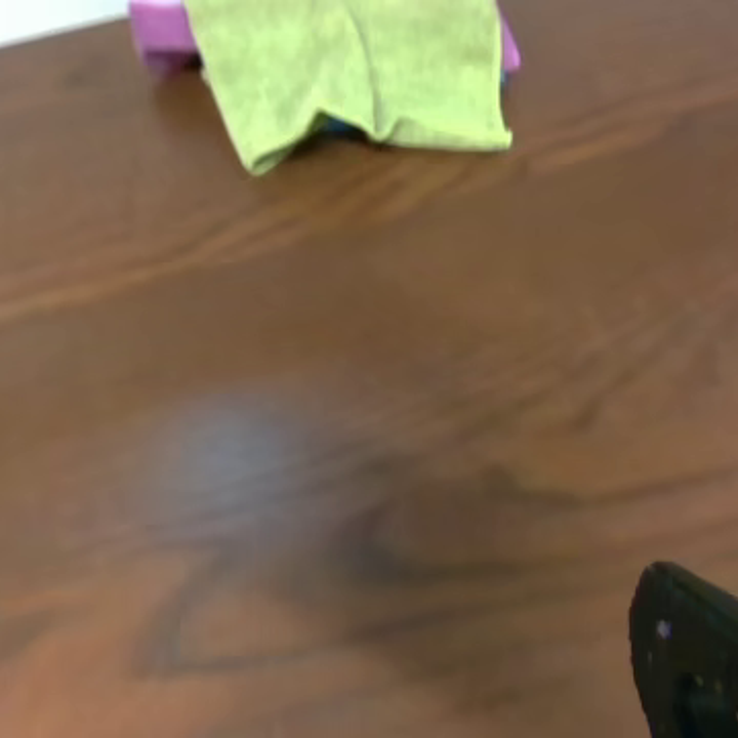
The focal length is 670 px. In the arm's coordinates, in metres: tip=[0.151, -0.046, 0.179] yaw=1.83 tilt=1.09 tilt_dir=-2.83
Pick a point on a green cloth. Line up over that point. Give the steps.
Green cloth: pixel (386, 64)
Where the gripper would land: below the picture
Error right in the picture ≈ 0.038 m
Error up in the picture ≈ 0.413 m
Picture right, in the arm's axes = (cos(yaw), sin(yaw)) = (cos(1.83), sin(1.83)) = (-0.256, 0.967)
Picture up, in the arm's axes = (-sin(yaw), cos(yaw)) = (-0.967, -0.256)
Move = error right × picture right + error up × picture up = 0.038 × (-0.256, 0.967) + 0.413 × (-0.967, -0.256) = (-0.409, -0.069) m
New position = tip + move = (0.151, -0.046) + (-0.409, -0.069) = (-0.258, -0.115) m
Length of the move = √((-0.409)² + (-0.069)²) = 0.415 m
Lined up to begin with (within 0.02 m)? 0.415 ≥ 0.02, so no
